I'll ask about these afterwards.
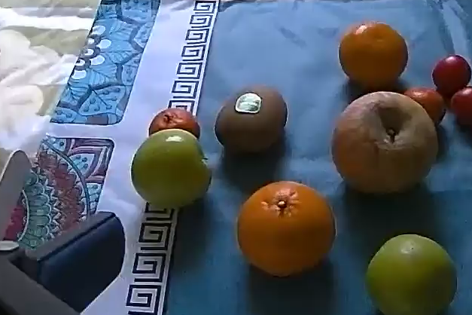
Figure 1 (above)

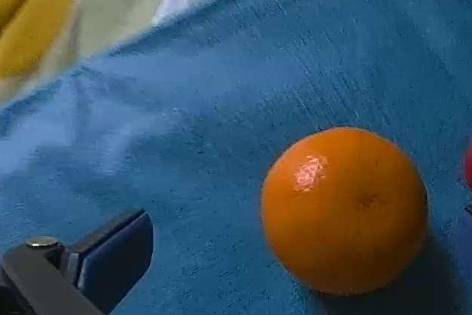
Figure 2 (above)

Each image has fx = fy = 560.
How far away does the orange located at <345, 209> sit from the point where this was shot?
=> Approximately 172 mm.
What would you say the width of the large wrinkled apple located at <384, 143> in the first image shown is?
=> I'd estimate 72 mm.
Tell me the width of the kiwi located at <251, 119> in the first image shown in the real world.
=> That'd be about 56 mm.
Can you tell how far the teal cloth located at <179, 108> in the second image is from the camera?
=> 235 mm.
